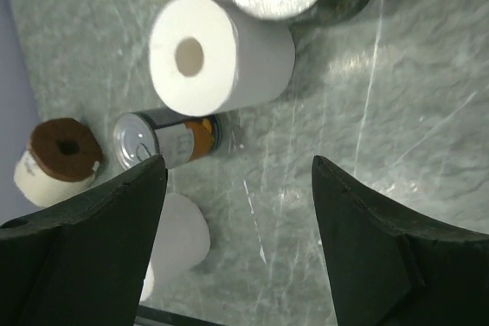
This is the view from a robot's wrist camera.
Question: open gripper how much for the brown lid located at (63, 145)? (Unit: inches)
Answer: about 4.0 inches

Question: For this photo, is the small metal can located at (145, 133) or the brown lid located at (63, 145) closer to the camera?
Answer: the small metal can

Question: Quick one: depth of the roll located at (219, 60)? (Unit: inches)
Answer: about 11.3 inches

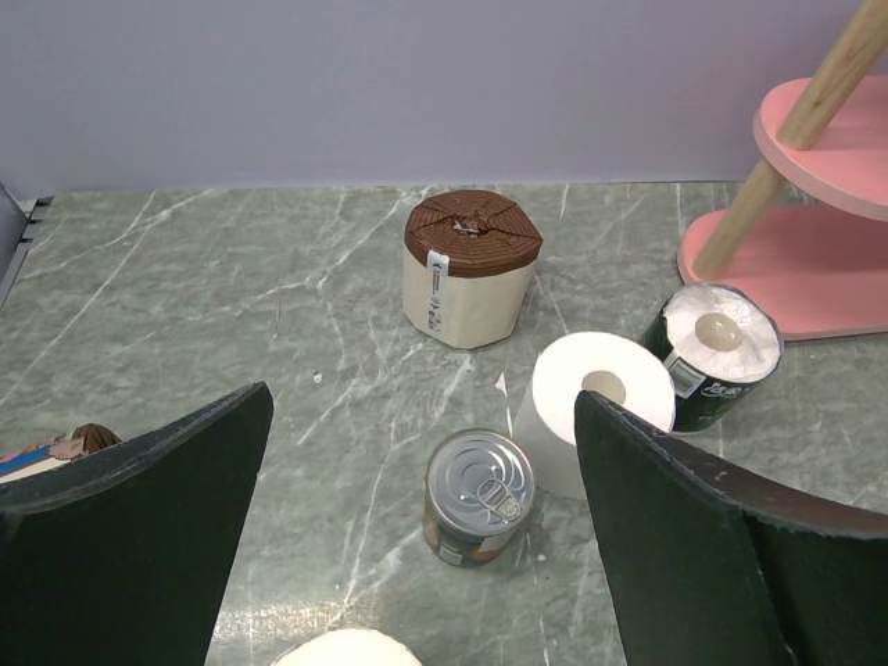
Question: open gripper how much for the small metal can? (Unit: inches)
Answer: about 2.7 inches

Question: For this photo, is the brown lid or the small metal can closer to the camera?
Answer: the small metal can

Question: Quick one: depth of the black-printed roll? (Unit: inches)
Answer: about 17.5 inches

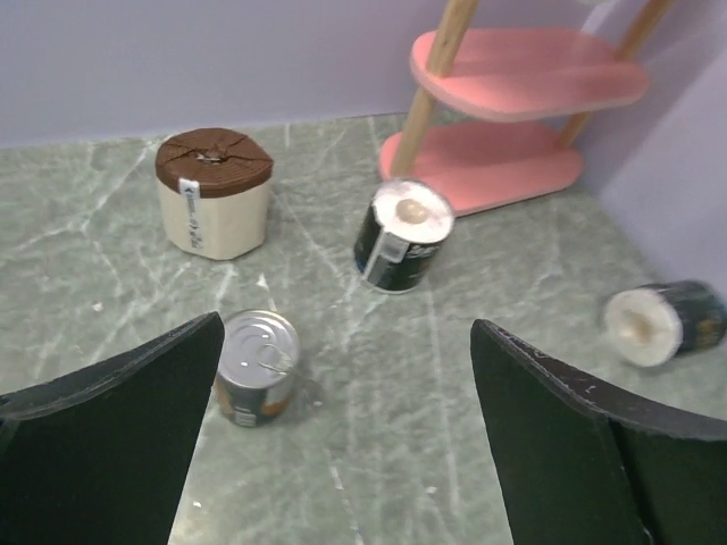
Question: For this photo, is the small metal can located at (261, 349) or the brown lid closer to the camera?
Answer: the small metal can

